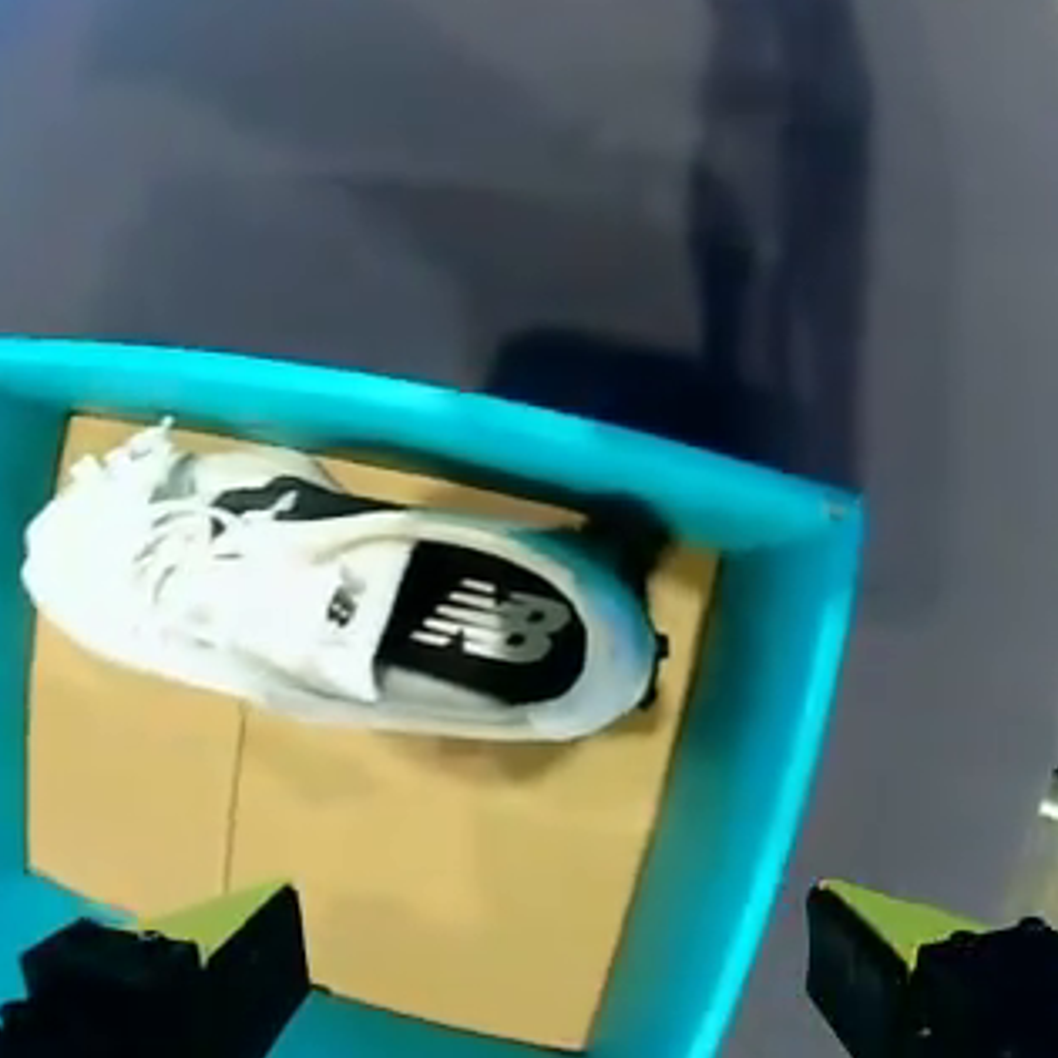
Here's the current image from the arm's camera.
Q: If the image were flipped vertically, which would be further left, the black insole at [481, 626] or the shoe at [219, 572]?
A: The shoe.
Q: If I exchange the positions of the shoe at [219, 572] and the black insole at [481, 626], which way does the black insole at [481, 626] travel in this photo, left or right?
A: Left.
